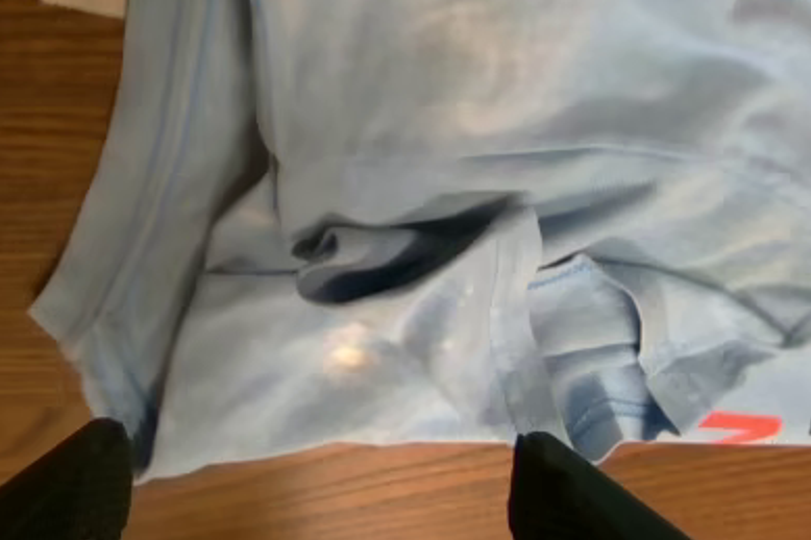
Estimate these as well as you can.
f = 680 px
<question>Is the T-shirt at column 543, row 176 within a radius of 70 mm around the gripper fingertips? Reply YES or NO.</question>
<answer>NO</answer>
